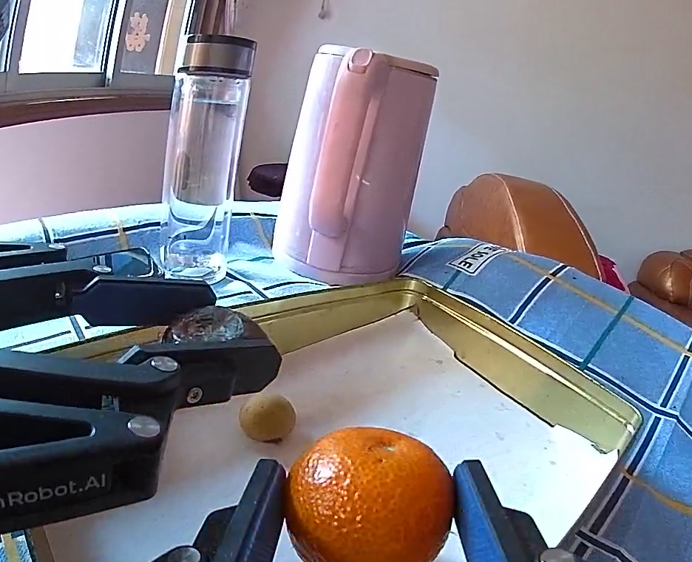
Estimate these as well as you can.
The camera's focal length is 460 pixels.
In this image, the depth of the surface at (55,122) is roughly 120.3 cm.
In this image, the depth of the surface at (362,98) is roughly 33.1 cm.
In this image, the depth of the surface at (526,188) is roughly 139.7 cm.
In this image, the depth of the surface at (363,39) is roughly 223.0 cm.
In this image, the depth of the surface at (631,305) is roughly 37.0 cm.
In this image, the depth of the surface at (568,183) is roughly 227.1 cm.
